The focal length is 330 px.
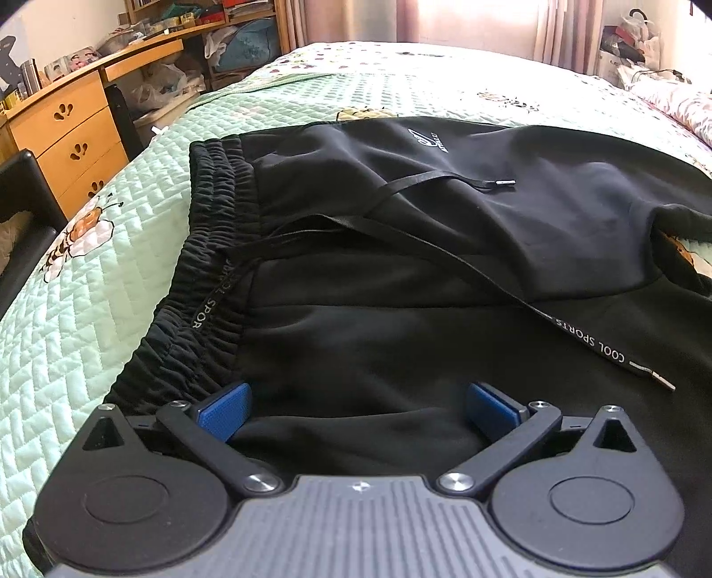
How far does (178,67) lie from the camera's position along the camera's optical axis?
133.0 centimetres

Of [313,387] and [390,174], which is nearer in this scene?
[313,387]

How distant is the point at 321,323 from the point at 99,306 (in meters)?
0.17

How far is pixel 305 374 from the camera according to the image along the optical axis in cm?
13.1

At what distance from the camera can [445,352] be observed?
141mm

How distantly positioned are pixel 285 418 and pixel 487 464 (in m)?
0.08

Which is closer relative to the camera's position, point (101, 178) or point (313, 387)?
point (313, 387)

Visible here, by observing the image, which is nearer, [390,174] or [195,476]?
[195,476]

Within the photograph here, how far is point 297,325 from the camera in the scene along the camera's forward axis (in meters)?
0.14

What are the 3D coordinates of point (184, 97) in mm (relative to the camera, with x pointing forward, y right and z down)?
(1354, -947, -1142)

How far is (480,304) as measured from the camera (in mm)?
158

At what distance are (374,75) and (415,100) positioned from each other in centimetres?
21.5

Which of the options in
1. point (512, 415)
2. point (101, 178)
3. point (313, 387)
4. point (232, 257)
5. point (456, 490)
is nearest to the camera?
point (456, 490)

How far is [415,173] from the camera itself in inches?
8.43

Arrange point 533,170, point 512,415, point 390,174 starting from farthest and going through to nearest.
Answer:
point 533,170, point 390,174, point 512,415

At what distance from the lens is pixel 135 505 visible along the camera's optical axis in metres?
0.05

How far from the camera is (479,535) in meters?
0.05

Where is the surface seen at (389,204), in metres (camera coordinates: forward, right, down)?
(0.187, 0.018, -0.060)

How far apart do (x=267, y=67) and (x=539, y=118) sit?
2.385 ft

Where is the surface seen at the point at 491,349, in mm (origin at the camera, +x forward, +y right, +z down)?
(142, 60, 19)

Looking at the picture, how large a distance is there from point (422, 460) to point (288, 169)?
19.0cm

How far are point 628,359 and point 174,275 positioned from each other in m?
0.24

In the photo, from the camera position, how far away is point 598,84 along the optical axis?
84.9 cm
